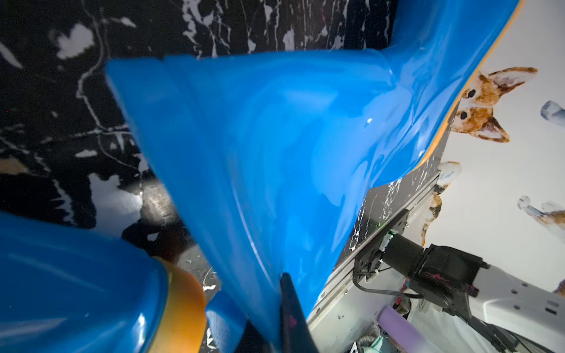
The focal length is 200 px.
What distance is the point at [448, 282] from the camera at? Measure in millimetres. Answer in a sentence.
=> The z-distance from the camera to the point at [448, 282] is 310 mm.
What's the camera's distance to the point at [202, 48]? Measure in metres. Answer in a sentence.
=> The camera is separated from the point at [202, 48] by 0.104 m.
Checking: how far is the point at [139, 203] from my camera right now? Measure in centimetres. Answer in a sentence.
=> In this image, the depth of the point at [139, 203] is roughly 11.0 cm.
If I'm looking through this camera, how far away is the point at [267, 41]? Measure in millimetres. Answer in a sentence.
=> The range from the camera to the point at [267, 41] is 125 mm.
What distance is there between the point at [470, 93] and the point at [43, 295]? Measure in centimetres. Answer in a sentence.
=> The distance of the point at [470, 93] from the point at [43, 295] is about 69.3 cm.
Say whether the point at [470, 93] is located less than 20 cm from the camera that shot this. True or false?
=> false
